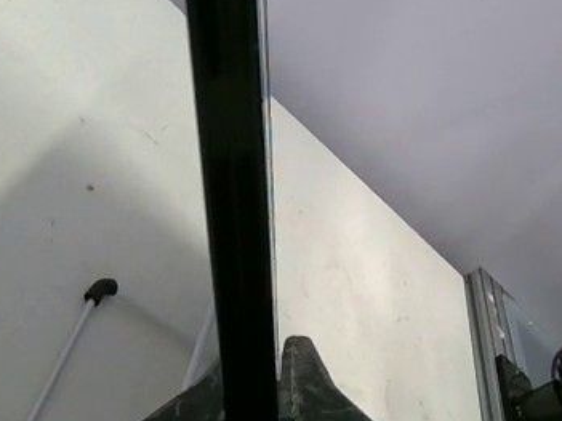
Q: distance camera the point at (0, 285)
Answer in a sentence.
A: I'd say 365 millimetres.
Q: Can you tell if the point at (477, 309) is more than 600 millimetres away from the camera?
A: yes
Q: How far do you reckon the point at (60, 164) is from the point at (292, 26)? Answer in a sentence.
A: I'd say 452 millimetres.
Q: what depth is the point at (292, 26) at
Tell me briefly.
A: Around 833 millimetres.
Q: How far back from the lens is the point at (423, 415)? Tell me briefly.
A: Somewhere near 601 millimetres.
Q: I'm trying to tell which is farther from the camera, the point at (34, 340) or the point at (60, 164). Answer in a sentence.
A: The point at (60, 164) is further.
